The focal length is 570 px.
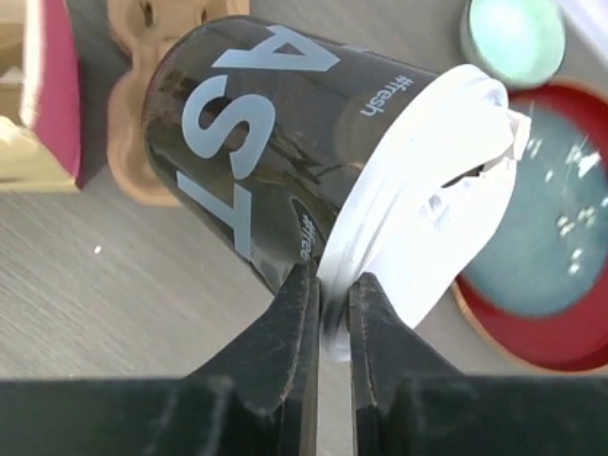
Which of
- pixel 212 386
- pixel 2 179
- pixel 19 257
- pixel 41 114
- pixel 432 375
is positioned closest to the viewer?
pixel 212 386

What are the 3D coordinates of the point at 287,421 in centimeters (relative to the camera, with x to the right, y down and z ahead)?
(-0.2, 2.3, 7.0)

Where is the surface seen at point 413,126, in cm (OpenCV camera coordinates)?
(2.4, -2.3, 12.5)

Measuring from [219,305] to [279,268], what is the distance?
0.347m

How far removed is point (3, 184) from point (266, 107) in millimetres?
327

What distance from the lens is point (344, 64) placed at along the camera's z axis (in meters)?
0.147

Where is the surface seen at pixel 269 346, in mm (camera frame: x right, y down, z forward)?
(-5, 18, 91)

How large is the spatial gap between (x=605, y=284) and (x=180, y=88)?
1.854 ft

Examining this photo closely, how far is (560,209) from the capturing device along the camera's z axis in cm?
57.3

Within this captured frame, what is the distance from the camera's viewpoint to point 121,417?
0.034 m

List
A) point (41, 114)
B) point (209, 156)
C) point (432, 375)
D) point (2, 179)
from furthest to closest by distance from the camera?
point (2, 179) → point (41, 114) → point (209, 156) → point (432, 375)

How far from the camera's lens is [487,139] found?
0.143m

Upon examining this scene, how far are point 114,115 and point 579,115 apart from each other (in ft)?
1.541

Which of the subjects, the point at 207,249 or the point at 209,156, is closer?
the point at 209,156

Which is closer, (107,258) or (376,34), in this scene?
(107,258)

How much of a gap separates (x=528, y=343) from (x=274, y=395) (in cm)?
55.0

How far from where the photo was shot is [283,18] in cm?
51.9

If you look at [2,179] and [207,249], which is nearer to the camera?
[2,179]

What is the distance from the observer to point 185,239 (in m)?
0.481

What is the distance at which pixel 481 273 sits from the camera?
1.737 ft

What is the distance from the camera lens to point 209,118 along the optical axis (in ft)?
0.524

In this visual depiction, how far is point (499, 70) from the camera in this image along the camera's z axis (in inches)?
20.40

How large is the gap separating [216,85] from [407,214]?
0.220 feet
